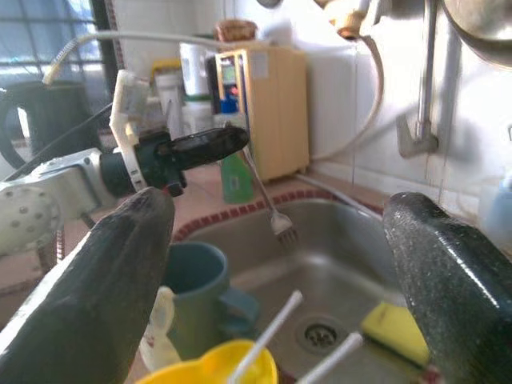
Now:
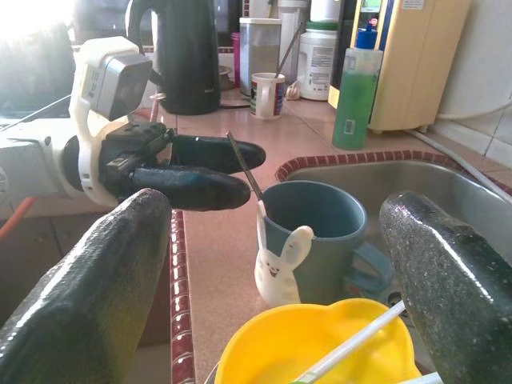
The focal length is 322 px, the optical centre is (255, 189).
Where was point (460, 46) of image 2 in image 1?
[310, 99]
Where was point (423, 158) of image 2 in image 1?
[306, 195]
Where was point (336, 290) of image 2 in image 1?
[217, 340]
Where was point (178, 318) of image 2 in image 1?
out of view
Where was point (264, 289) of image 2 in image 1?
[150, 363]
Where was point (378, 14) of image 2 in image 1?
[235, 83]
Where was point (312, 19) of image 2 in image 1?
[188, 93]
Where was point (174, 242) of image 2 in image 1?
hidden
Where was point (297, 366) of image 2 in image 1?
out of view
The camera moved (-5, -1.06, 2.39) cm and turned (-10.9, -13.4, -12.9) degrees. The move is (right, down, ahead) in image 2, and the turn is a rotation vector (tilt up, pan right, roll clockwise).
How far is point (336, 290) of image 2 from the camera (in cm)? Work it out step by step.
Match in image 1: (217, 340)
Lens distortion: small
Corrected for the turn = (217, 340) rotated by (10.9, 13.4, 12.9) degrees = (268, 267)
Shift in x = 268 − 336 = -68 px
Pixels from centre = 268 − 255 = 13 px
Depth = (focal length × move right − pixels from centre × move ahead) ÷ shift = (322 × (-5) − 13 × 2.39) ÷ (-68) = (-1610 − 31.07) ÷ (-68) = -1641.07 ÷ (-68) = 24.1 cm
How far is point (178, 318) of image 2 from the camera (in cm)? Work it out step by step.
Match in image 1: out of view, so can't triangulate
Depth by eye ≈ 26.8 cm
